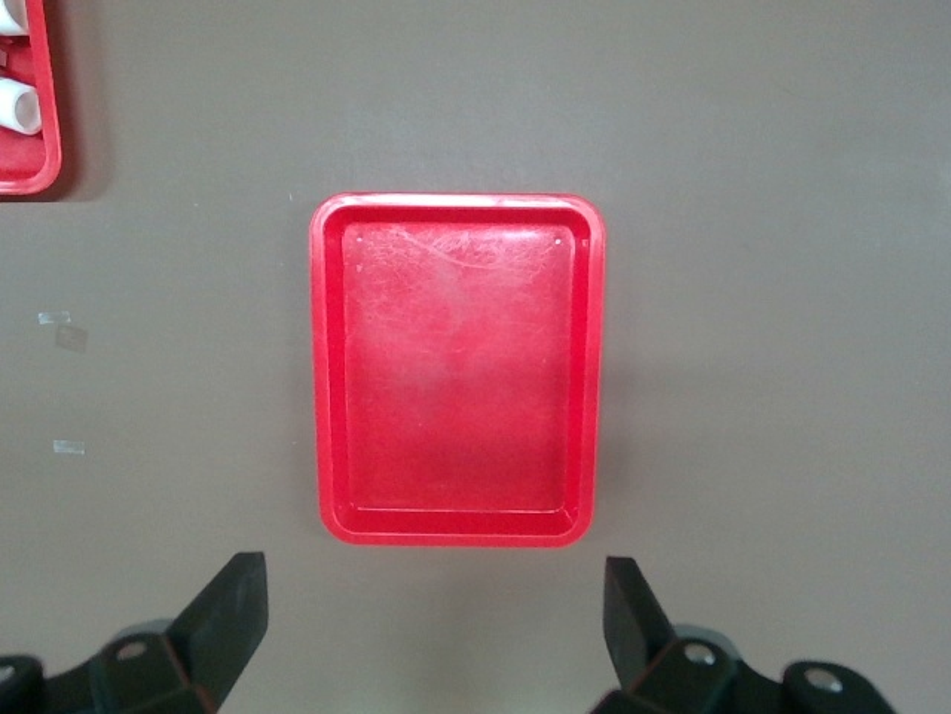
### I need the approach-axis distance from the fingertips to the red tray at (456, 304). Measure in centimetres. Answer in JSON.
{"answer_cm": 40.1}

